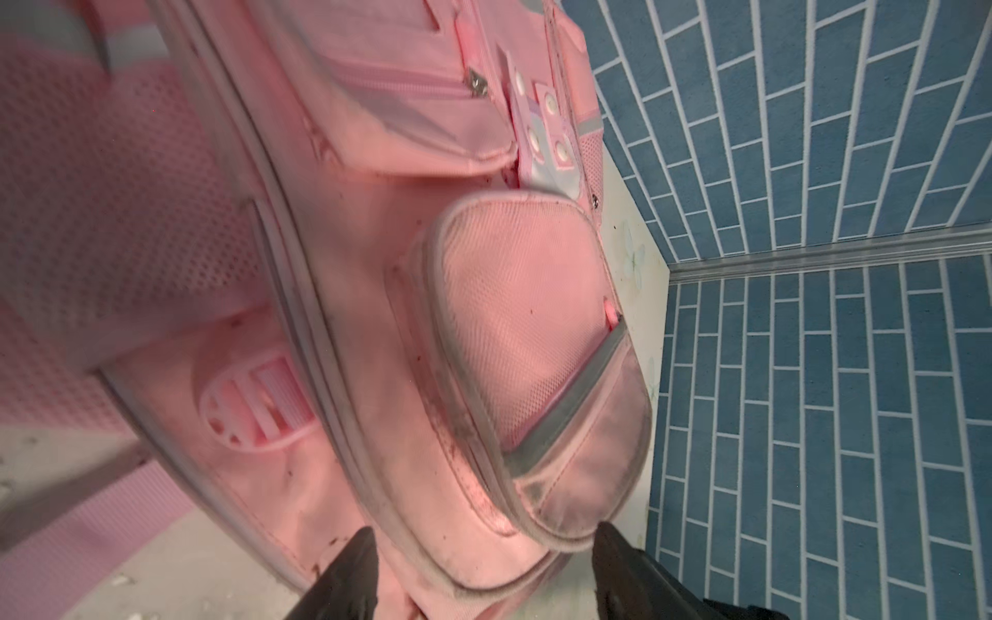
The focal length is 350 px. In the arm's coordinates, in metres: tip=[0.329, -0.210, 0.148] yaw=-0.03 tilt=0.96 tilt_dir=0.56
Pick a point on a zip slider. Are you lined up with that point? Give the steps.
Zip slider: at (477, 82)
Where the gripper would land if it went straight down: (336, 473)
Offset right in the picture ≈ 0.061 m
Offset up in the picture ≈ 0.172 m
Picture right, in the arm's axes = (cos(yaw), sin(yaw)) = (cos(-0.03), sin(-0.03)) = (1.000, -0.030)
Picture up, in the arm's axes = (-sin(yaw), cos(yaw)) = (0.030, 1.000)
Move = offset right × picture right + offset up × picture up = 0.061 × (1.000, -0.030) + 0.172 × (0.030, 1.000) = (0.066, 0.170) m
New position = tip + move = (0.329, -0.210) + (0.066, 0.170) = (0.395, -0.040) m
Distance to move = √(0.066² + 0.170²) = 0.182 m
Lined up (within 0.02 m)? 0.182 ≥ 0.02, so no
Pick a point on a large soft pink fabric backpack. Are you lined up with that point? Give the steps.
Large soft pink fabric backpack: at (415, 390)
Where the gripper would land if it went straight down: (336, 473)
Offset right in the picture ≈ 0.010 m
Offset up in the picture ≈ 0.033 m
Picture right, in the arm's axes = (cos(yaw), sin(yaw)) = (cos(-0.03), sin(-0.03)) = (1.000, -0.030)
Picture up, in the arm's axes = (-sin(yaw), cos(yaw)) = (0.030, 1.000)
Move = offset right × picture right + offset up × picture up = 0.010 × (1.000, -0.030) + 0.033 × (0.030, 1.000) = (0.011, 0.033) m
New position = tip + move = (0.329, -0.210) + (0.011, 0.033) = (0.340, -0.177) m
Distance to move = √(0.011² + 0.033²) = 0.035 m
Lined up (within 0.02 m)? 0.035 ≥ 0.02, so no
